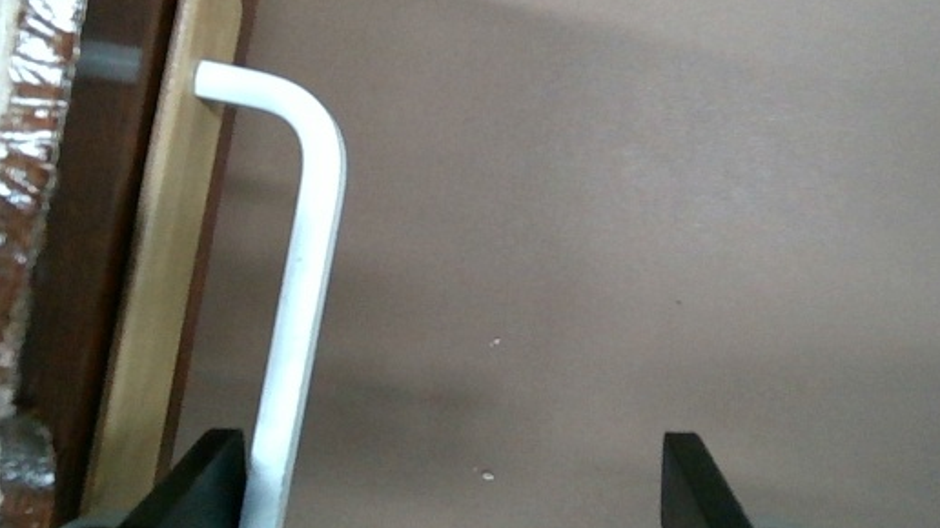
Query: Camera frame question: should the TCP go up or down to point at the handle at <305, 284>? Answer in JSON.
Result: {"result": "up"}
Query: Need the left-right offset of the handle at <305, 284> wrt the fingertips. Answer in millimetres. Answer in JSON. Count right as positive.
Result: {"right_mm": -28}
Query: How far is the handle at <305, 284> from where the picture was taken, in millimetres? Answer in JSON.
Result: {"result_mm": 138}
